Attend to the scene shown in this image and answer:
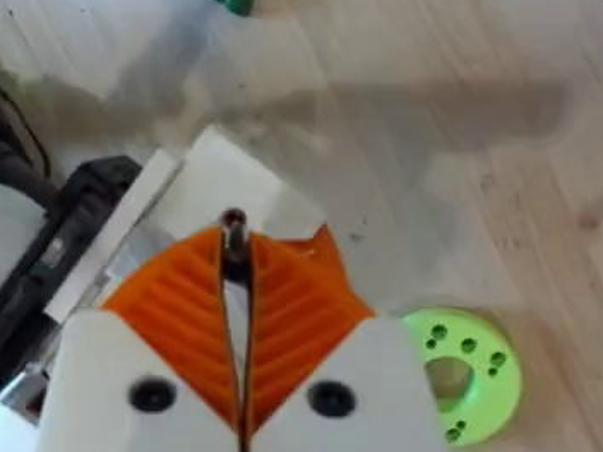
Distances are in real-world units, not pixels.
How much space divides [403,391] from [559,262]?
30.5 cm

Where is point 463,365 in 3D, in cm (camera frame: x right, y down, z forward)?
(9.9, 8.7, 40.4)

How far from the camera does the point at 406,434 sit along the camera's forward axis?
4.40 inches

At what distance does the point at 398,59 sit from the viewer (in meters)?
0.381

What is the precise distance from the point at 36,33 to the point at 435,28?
250mm

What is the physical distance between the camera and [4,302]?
0.208m

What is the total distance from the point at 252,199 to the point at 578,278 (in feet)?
0.838

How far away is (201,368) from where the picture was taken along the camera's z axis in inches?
4.90

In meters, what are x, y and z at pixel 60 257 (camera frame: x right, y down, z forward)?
(-0.083, 0.011, 0.209)

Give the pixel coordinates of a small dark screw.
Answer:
[235,231]

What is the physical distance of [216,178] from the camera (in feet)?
0.719

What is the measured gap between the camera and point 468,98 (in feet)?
1.255

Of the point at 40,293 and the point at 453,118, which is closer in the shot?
the point at 40,293

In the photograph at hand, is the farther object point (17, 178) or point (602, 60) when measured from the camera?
point (602, 60)

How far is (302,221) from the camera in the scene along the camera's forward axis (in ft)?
0.735

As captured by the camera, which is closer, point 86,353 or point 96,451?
point 96,451

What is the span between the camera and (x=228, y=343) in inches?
5.22

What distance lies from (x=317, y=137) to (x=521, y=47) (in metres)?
0.125

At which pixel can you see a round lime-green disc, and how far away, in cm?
[461,375], 40.5 cm
